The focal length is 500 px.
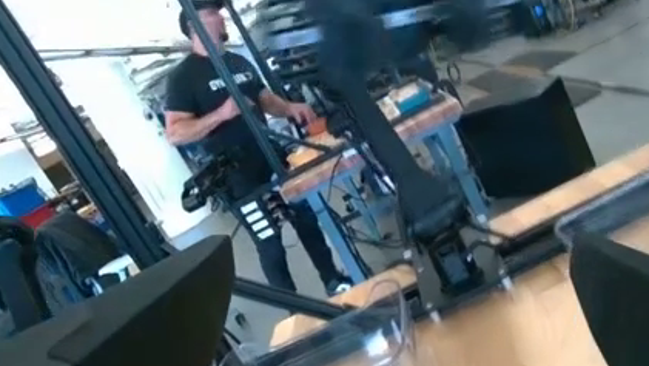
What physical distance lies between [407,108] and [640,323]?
6.872 feet

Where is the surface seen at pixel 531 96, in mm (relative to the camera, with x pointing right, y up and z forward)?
(1022, 427, 2371)

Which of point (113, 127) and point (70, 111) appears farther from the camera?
point (113, 127)

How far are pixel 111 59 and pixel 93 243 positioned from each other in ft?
9.05

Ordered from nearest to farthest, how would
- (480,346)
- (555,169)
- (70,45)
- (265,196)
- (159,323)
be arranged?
1. (159,323)
2. (480,346)
3. (265,196)
4. (555,169)
5. (70,45)

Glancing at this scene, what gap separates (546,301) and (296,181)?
147.5cm

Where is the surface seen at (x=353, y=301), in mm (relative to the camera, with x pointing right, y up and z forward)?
(48, -189, 801)

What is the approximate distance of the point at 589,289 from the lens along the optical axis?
9.7 centimetres

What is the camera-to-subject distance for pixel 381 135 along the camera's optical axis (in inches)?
27.53

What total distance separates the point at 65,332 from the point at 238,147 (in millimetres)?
2174

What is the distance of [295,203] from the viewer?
2.18m

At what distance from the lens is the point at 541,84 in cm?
246.7

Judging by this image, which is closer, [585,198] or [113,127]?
[585,198]

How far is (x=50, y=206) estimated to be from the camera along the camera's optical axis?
3928mm

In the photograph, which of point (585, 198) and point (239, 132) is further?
point (239, 132)

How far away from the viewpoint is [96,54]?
15.611ft

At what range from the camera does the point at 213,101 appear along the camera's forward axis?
2.18 metres

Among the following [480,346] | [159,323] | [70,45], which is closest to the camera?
[159,323]

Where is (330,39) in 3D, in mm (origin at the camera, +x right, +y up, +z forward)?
(5, 103, 356)

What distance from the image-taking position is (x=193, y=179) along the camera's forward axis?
6.430ft

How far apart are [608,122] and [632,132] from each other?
31.6cm

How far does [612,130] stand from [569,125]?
670 mm

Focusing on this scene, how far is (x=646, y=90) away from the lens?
318.1 centimetres
